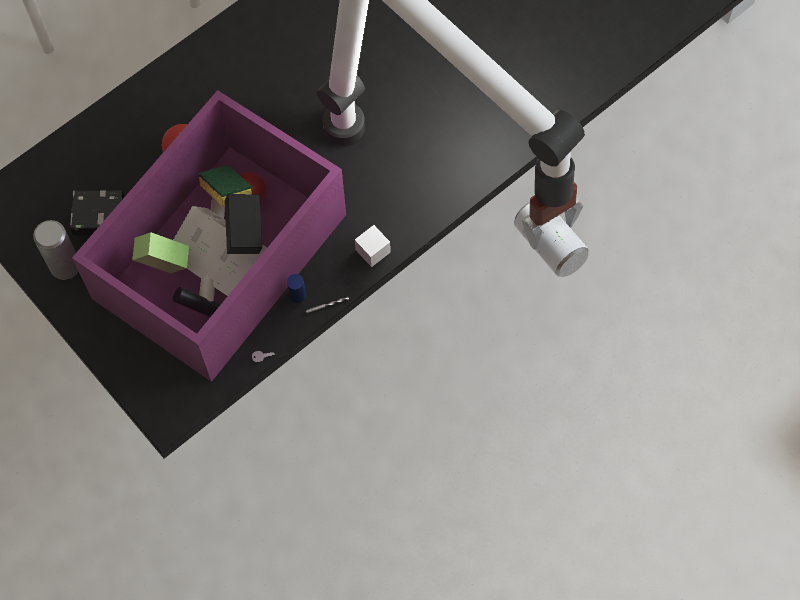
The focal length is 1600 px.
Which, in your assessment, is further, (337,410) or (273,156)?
(337,410)

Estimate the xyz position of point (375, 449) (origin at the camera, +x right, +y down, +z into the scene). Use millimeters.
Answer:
(-54, 331, 3535)

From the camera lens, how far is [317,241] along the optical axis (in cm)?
273.1

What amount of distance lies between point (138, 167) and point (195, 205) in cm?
13.1

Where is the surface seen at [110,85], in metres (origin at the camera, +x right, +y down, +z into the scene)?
(-0.709, -0.525, 3.908)

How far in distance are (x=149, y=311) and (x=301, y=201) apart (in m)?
0.391

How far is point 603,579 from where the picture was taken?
3.415m

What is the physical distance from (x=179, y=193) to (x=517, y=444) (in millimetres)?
1125

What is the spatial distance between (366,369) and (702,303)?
785 mm

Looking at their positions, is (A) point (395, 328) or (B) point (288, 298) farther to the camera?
(A) point (395, 328)

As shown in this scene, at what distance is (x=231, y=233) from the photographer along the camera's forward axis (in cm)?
260.8

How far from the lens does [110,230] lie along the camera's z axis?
2606 millimetres

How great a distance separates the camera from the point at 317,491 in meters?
3.500

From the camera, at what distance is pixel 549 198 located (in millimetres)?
2423

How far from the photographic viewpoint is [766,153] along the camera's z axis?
3809 millimetres

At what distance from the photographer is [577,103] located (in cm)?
286.4
